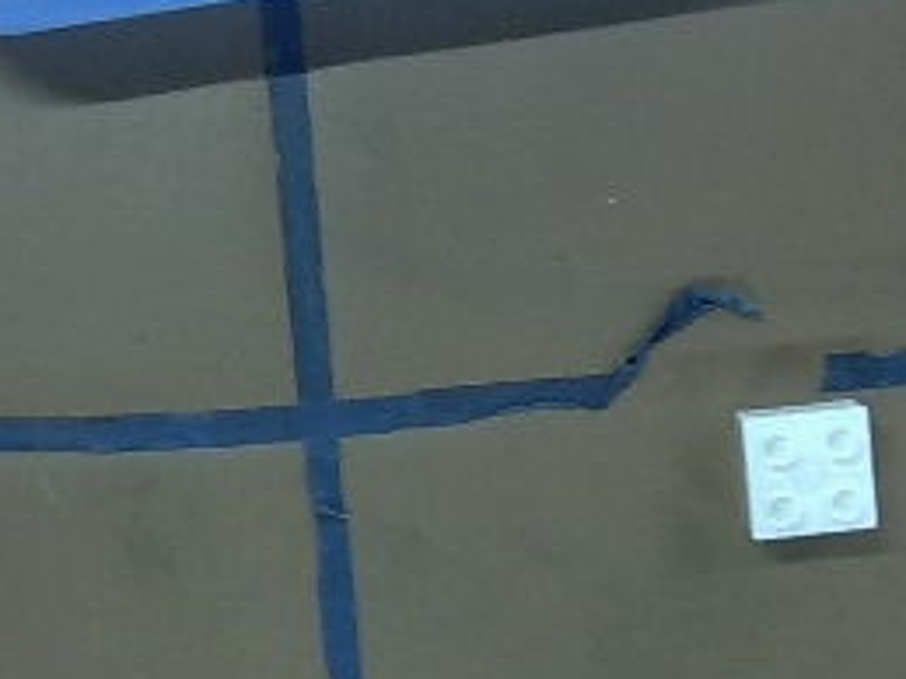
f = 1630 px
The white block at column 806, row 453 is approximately 0.032 m in width.
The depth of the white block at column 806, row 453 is 0.416 m.
